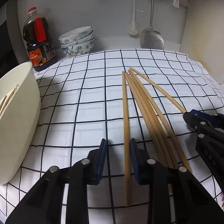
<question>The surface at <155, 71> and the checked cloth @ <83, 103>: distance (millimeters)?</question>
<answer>182 mm</answer>
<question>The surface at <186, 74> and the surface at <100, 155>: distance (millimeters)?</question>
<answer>302 mm</answer>
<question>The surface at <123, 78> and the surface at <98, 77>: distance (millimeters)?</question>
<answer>54 mm</answer>
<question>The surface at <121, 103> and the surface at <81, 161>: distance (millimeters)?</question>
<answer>118 mm</answer>
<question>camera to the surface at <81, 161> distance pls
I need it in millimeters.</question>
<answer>75 mm</answer>
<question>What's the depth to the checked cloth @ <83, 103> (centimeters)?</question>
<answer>17.7 cm</answer>
